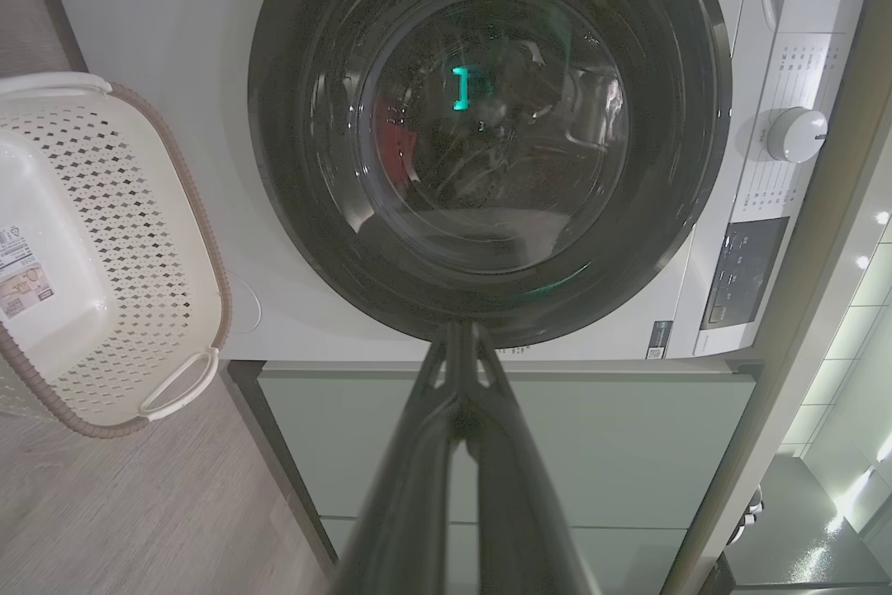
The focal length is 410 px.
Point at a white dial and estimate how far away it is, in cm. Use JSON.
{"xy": [799, 129], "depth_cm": 41.5}
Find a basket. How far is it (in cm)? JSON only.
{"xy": [87, 286], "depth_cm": 46.4}
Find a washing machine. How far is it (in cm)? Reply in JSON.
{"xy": [519, 164], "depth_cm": 47.4}
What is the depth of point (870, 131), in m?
0.409
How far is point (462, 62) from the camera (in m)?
0.431
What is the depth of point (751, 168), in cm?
45.1
